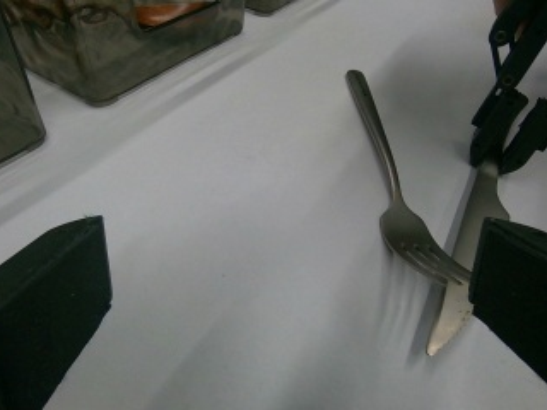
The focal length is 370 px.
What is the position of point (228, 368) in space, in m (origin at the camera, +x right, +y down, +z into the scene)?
(-0.016, 0.056, 0.127)

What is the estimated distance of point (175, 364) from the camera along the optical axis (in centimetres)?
12.4

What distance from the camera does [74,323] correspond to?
7.4cm

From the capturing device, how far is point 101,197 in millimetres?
167

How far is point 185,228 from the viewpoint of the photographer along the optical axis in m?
0.163

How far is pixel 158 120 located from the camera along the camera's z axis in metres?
0.209

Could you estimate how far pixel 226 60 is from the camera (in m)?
0.263

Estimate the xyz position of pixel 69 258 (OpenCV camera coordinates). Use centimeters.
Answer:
(-4.0, 1.1, 7.1)

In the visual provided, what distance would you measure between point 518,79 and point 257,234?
0.157 metres

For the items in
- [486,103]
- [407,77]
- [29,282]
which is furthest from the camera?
[407,77]

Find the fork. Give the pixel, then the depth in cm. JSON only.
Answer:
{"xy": [397, 205], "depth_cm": 18.7}

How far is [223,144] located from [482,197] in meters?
0.141

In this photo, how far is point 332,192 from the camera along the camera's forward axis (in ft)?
0.623

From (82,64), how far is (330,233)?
0.155m

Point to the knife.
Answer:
(469, 248)

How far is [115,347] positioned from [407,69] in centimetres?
27.6

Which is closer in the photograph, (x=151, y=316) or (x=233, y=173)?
(x=151, y=316)

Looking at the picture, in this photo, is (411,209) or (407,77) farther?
(407,77)

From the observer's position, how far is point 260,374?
12.6 centimetres
